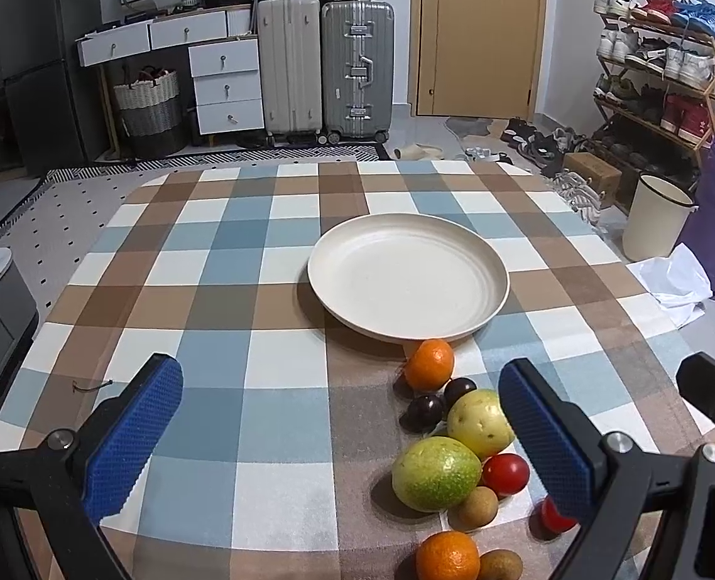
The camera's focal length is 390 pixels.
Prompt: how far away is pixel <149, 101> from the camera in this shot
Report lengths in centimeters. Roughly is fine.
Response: Its depth is about 173 cm.

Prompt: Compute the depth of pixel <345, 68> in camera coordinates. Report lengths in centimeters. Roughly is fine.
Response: The depth is 183 cm.

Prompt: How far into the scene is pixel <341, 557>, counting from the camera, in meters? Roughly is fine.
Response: It's roughly 0.22 m from the lens.

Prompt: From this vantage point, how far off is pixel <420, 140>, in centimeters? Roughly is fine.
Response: It's roughly 229 cm from the lens.

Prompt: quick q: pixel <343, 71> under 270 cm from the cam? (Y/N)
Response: Y

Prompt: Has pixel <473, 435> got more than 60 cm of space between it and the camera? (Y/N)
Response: N

